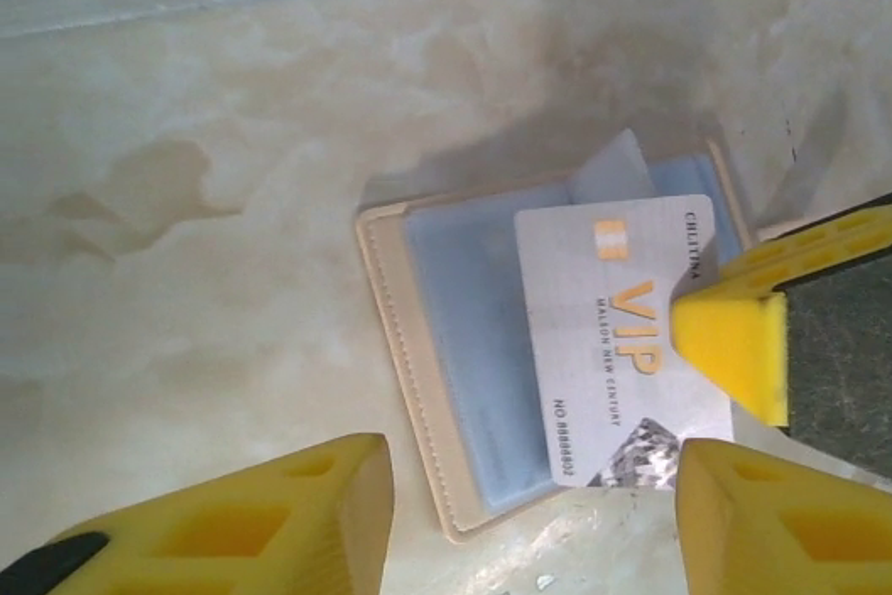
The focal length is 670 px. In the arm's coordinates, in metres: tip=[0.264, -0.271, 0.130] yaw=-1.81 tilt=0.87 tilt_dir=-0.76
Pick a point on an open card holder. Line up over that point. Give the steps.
Open card holder: at (458, 357)
Going straight down, the gripper lands at: (327, 437)
Error right in the picture: about 0.038 m
Error up in the picture: about 0.025 m
Picture right, in the arm's axes = (cos(yaw), sin(yaw)) = (cos(-1.81), sin(-1.81)) = (-0.237, -0.972)
Picture up, in the arm's axes = (-sin(yaw), cos(yaw)) = (0.972, -0.237)
Move = error right * picture right + error up * picture up = 0.038 * (-0.237, -0.972) + 0.025 * (0.972, -0.237) = (0.015, -0.043) m
New position = tip + move = (0.264, -0.271) + (0.015, -0.043) = (0.279, -0.314) m
Length of the move = sqrt(0.015^2 + (-0.043)^2) = 0.046 m
Lined up to begin with (within 0.02 m)? 0.046 >= 0.02, so no
